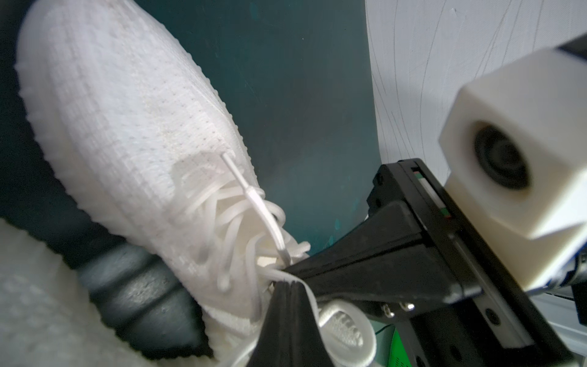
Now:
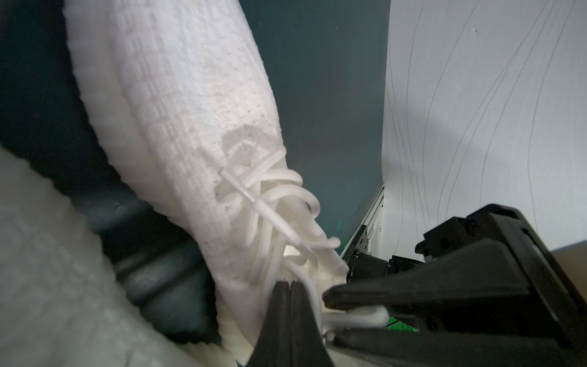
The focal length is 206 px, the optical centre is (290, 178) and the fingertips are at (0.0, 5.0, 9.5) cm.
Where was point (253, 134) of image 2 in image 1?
[211, 159]
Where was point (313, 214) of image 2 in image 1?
[280, 223]
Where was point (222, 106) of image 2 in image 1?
[173, 141]
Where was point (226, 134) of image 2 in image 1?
[179, 165]
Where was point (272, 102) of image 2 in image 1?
[227, 126]
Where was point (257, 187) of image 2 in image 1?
[212, 206]
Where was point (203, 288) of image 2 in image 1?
[189, 305]
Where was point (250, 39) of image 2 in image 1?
[196, 76]
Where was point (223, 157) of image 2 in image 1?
[172, 185]
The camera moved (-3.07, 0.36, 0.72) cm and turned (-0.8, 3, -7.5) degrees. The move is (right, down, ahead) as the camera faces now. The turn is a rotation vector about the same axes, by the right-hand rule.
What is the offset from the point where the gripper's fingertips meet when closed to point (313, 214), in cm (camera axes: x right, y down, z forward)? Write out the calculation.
In image 1: (280, 223)
Lens distortion: small
With the camera's turn undone = (280, 223) rotated by (0.8, -3, 7.5) degrees = (264, 218)
Shift in x = 264 − 313 = -49 px
Pixels from centre = 264 − 290 = -26 px
Depth = (focal length × move right − pixels from centre × move ahead) ÷ shift = (206 × (-3.07) − (-26) × 0.72) ÷ (-49) = (-632.42 − (-18.72)) ÷ (-49) = -613.7 ÷ (-49) = 12.5 cm
Right of the camera = (x − centre x) × depth ÷ focal length = (313 − 290) × 12.5 ÷ 206 = 1.4 cm
Down from the camera = (y − centre y) × depth ÷ focal length = (214 − 178) × 12.5 ÷ 206 = 2.2 cm
Offset = (right, down, depth) − fingertips = (1.4, 2.2, 12.5) − (0.0, 5.0, 9.5) = (1.4, -2.8, 3.0) cm
Would closing now pinch that exact spot? no
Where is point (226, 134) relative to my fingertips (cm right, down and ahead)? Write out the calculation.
In image 1: (179, 165)
Lens distortion: small
With the camera's turn undone = (179, 165) rotated by (0.8, -3, 7.5) degrees = (167, 146)
Shift in x = 167 − 226 = -59 px
Pixels from centre = 167 − 290 = -123 px
Depth = (focal length × move right − pixels from centre × move ahead) ÷ shift = (206 × (-3.07) − (-123) × 0.72) ÷ (-59) = (-632.42 − (-88.56)) ÷ (-59) = -543.86 ÷ (-59) = 9.2 cm
Right of the camera ≈ -2.9 cm
Down from the camera ≈ -1.8 cm
Offset = (right, down, depth) − fingertips = (-2.9, -1.8, 9.2) − (0.0, 5.0, 9.5) = (-2.9, -6.8, -0.3) cm
Would closing now pinch that exact spot? no
